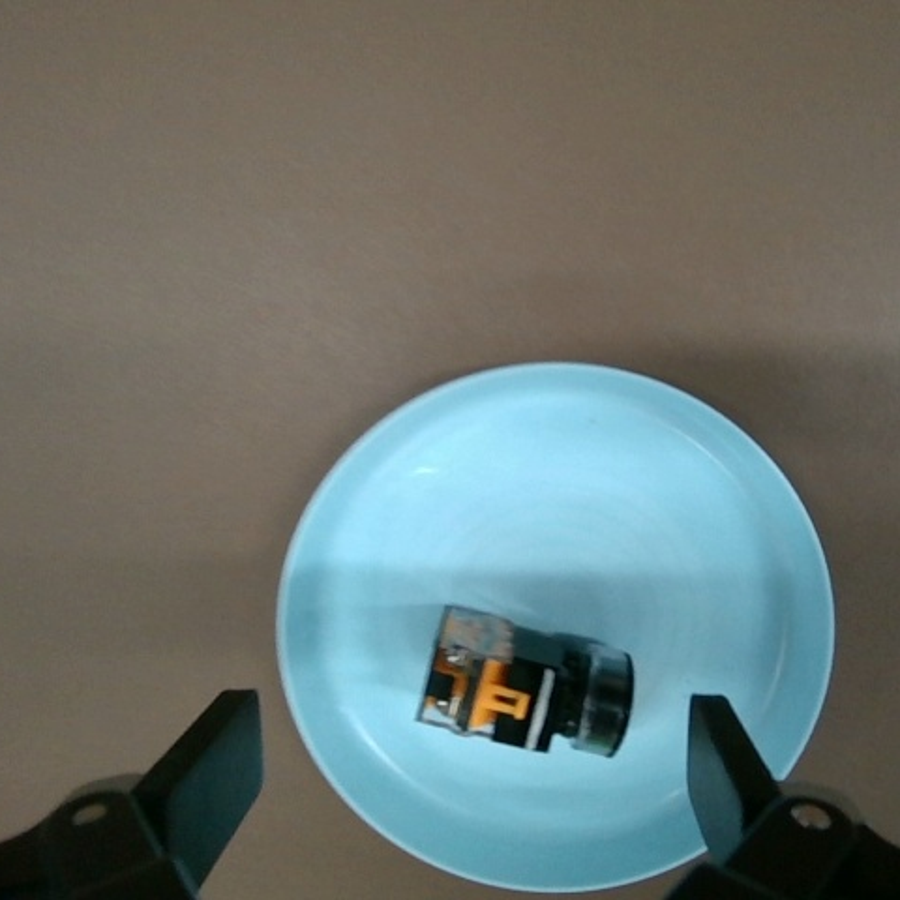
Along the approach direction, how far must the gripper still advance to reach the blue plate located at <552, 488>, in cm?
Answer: Roughly 9.1cm ahead of the tips.
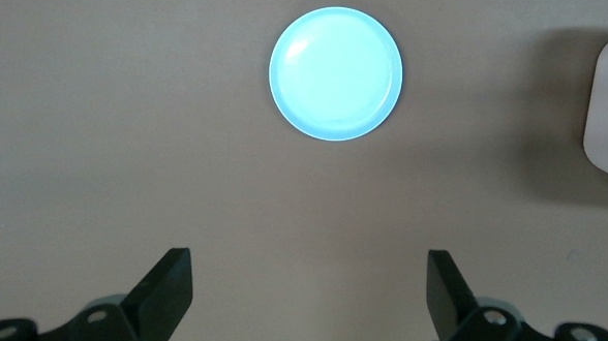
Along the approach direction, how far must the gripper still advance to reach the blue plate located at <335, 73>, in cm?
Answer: Roughly 41.9cm ahead of the tips.
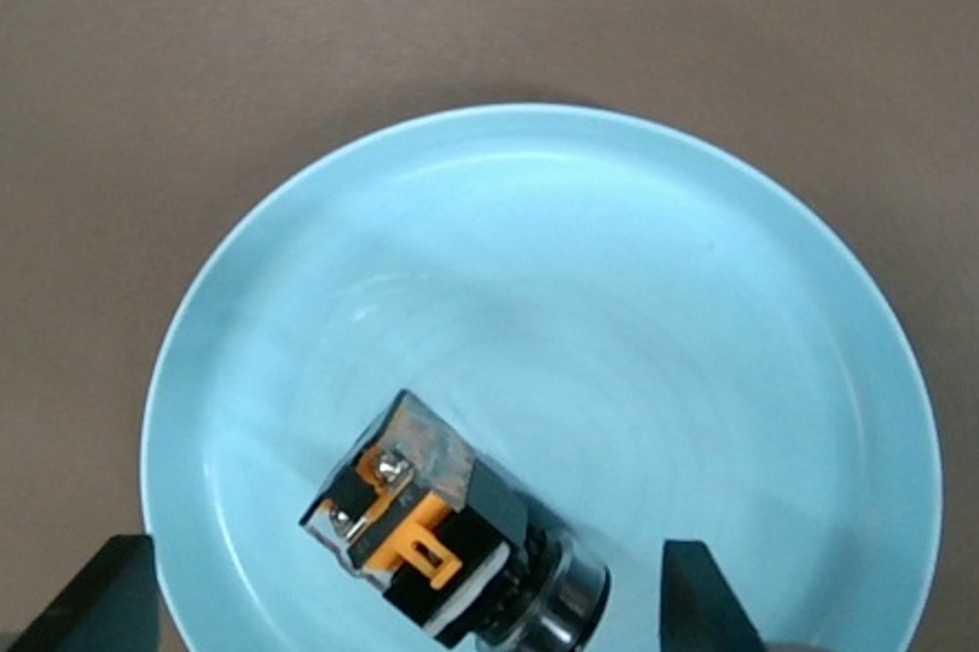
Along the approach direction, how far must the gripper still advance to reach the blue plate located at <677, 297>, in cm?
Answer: Roughly 4.4cm ahead of the tips.
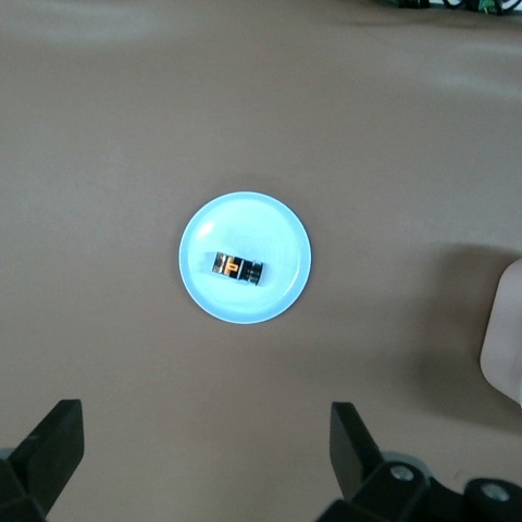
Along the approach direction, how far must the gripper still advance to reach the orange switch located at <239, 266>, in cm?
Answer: Roughly 41.6cm ahead of the tips.
